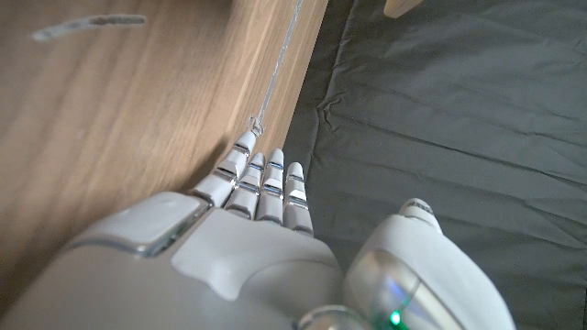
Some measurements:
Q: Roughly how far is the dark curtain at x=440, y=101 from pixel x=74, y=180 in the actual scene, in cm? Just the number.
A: 71.5
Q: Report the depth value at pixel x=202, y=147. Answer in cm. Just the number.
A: 15.1
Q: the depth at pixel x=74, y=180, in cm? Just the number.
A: 7.4
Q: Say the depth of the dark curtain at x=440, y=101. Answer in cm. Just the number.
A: 56.8
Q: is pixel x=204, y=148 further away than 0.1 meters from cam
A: Yes.
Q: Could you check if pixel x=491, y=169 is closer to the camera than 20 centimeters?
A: No.
